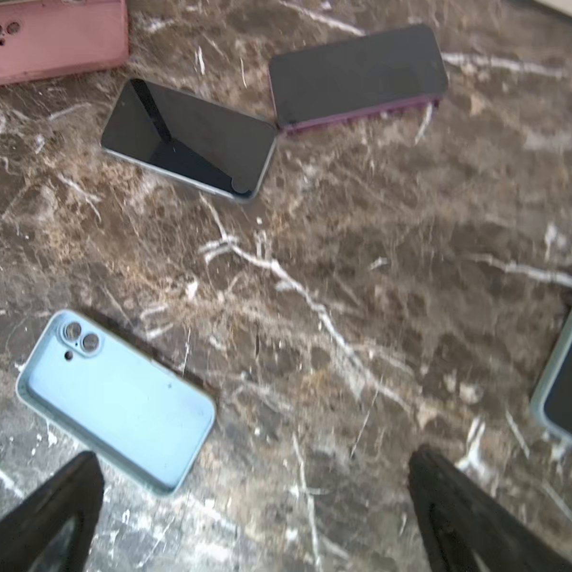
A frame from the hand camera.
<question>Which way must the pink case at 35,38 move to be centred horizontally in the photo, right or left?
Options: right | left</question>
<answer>right</answer>
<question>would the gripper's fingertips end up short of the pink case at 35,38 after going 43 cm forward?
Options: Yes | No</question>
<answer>No</answer>
